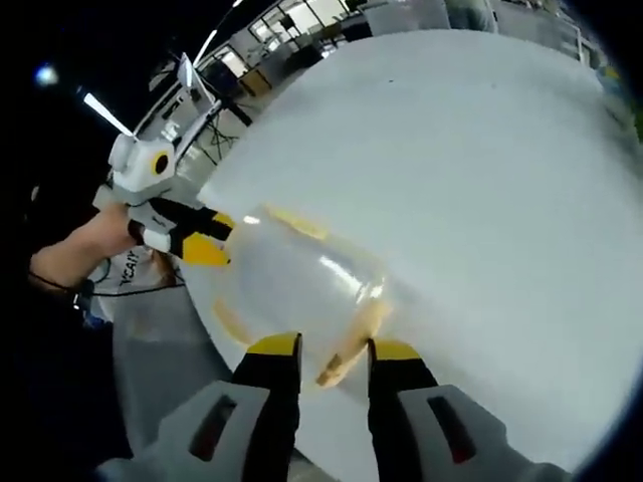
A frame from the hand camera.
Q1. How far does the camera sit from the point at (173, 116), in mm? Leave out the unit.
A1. 3433

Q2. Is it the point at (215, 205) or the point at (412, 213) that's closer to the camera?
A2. point at (412, 213)

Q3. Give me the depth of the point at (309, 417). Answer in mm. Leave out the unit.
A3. 167

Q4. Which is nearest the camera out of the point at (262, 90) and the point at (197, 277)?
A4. point at (197, 277)

